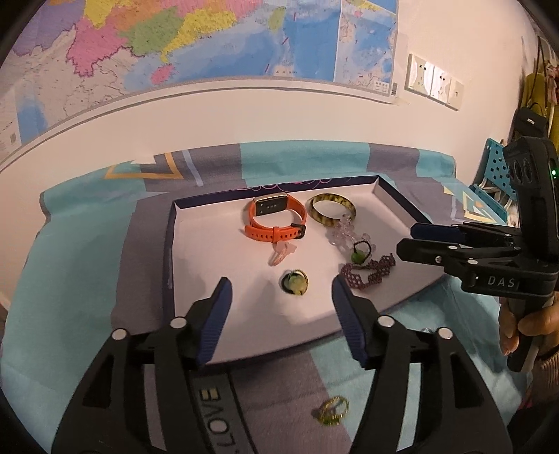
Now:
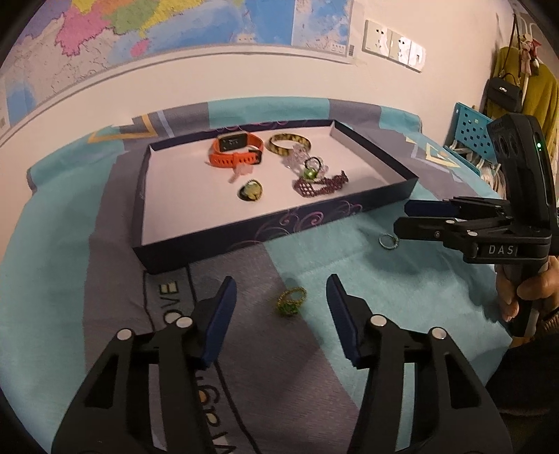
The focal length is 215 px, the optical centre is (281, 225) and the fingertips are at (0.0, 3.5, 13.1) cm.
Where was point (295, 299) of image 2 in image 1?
[338, 411]
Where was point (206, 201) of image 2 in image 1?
[244, 289]
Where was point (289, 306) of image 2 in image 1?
[332, 418]
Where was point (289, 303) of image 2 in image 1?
[332, 415]
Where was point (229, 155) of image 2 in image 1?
[269, 229]
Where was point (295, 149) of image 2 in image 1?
[341, 222]
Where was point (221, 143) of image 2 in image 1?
[258, 207]
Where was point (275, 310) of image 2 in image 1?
[318, 422]
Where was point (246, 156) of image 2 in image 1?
[288, 232]
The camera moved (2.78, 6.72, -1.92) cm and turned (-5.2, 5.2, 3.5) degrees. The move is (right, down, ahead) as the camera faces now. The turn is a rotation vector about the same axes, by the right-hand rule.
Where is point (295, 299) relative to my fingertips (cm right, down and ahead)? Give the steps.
Match in image 1: (338, 411)
Lens distortion: too large to triangulate
Depth ~ 14.1 cm
Right of the camera ~ 1.0 cm
Down from the camera ~ 5.1 cm
Offset = (right, down, depth) - fingertips = (1.0, 5.1, 14.1) - (0.0, 3.5, 13.1) = (1.0, 1.6, 1.0) cm
Between the fingers? maybe
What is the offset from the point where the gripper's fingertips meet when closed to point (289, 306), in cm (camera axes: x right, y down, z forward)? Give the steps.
Match in image 1: (332, 418)
Lens distortion: too large to triangulate
Depth ~ 13.0 cm
Right of the camera ~ 0.5 cm
Down from the camera ~ 5.1 cm
Offset = (right, down, depth) - fingertips = (0.5, 5.1, 13.0) - (0.0, 3.5, 13.1) = (0.5, 1.6, -0.1) cm
Between the fingers? maybe
